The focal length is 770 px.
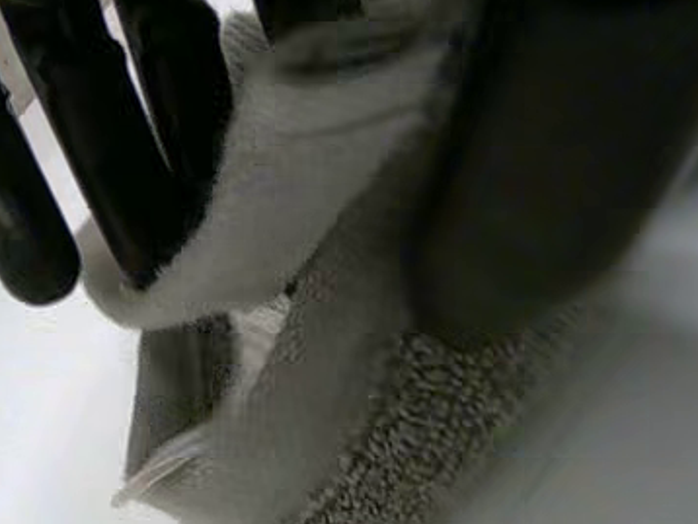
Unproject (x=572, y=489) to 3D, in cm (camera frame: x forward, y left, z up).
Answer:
(13.0, -3.7, -3.8)

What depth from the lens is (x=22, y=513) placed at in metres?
0.238

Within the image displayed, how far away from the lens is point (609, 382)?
137 millimetres

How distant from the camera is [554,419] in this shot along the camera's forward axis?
0.445 feet

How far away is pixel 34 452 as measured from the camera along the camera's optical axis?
25.5cm

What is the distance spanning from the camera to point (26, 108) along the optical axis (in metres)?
0.566

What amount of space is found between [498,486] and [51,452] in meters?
0.173

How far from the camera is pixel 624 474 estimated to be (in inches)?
4.96

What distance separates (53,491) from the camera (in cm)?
23.3

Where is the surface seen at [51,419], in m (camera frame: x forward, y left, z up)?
(0.262, 0.106, -0.056)

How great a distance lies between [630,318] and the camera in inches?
5.58

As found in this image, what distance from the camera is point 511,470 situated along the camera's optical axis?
0.133 meters

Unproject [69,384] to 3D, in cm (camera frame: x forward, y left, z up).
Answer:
(26.9, 10.2, -4.5)
